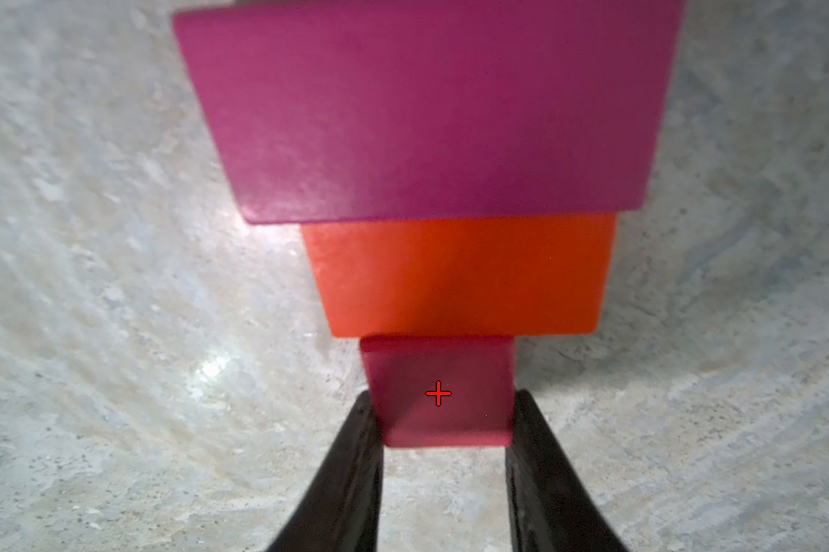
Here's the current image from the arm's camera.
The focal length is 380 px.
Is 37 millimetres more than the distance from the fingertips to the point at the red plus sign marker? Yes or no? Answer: Yes.
